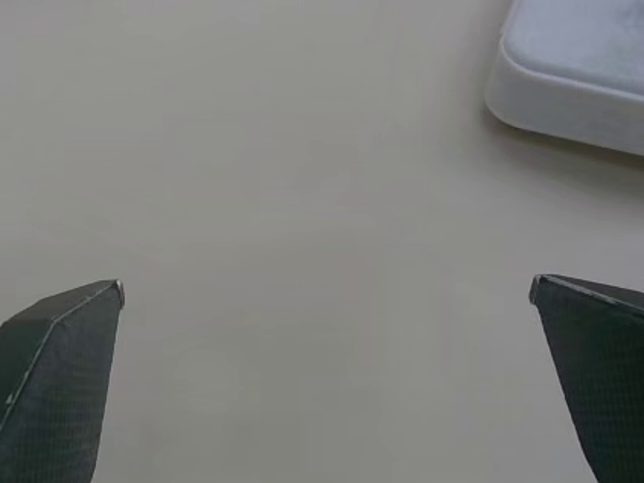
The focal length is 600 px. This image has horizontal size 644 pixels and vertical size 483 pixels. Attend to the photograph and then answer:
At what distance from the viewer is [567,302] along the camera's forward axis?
0.306ft

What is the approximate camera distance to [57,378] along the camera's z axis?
0.068 metres

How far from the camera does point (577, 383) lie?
0.301ft

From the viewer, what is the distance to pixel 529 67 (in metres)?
0.202

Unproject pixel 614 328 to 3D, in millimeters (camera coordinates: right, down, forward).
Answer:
(38, 11, 81)

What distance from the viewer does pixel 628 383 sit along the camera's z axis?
0.258ft

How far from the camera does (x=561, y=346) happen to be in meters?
0.097

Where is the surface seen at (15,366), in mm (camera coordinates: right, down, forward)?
(-33, 14, 62)

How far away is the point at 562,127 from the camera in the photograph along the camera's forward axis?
208mm

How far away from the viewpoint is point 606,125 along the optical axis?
204 mm

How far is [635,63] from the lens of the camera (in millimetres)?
202

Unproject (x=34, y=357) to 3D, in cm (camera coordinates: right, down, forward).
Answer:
(-3.2, 1.3, 6.3)
